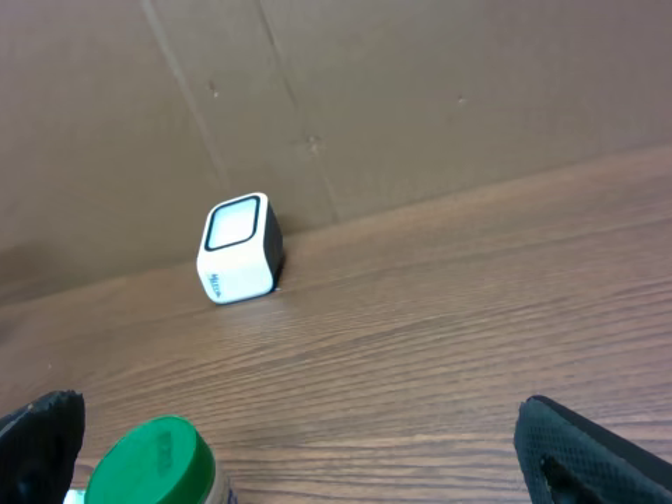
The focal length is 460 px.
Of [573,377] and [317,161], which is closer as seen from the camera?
[573,377]

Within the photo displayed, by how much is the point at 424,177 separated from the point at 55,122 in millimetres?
547

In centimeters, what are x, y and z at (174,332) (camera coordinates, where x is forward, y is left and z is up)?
(53.1, 19.4, -9.6)

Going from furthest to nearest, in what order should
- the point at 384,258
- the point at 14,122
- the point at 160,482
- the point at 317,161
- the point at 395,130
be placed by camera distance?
the point at 14,122, the point at 317,161, the point at 395,130, the point at 384,258, the point at 160,482

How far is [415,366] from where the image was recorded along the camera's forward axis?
14.10 inches

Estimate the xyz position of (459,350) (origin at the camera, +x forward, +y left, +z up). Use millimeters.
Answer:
(357, -94, -76)

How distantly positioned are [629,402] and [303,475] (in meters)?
0.204

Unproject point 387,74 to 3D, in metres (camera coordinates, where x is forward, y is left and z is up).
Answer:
(0.547, -0.060, 0.212)

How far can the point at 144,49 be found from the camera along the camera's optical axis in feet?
1.878

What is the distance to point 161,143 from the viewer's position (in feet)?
2.095

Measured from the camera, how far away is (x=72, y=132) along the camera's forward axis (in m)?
0.653

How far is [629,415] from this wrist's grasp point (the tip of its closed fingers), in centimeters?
25.5

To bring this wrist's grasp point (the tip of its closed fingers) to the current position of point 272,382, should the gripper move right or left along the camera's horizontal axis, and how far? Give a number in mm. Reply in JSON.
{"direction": "left", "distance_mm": 49}

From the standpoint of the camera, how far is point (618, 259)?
39.1 cm

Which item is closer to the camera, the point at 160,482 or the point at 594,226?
the point at 160,482

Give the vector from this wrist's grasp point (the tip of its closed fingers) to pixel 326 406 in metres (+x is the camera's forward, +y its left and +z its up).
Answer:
(0.256, 0.000, -0.085)

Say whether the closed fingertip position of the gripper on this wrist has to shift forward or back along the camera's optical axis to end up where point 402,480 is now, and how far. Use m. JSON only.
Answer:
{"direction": "forward", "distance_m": 0.184}

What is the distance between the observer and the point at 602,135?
547 mm

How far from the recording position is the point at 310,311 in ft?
1.556

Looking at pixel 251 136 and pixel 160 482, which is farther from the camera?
pixel 251 136

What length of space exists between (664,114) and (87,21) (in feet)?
2.312

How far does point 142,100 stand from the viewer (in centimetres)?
61.0

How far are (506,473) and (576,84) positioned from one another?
44.2 cm

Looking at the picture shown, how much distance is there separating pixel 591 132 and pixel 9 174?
0.854m

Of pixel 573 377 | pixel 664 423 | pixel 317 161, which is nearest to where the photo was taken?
pixel 664 423

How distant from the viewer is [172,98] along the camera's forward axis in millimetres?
602

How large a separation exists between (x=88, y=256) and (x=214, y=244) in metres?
0.371
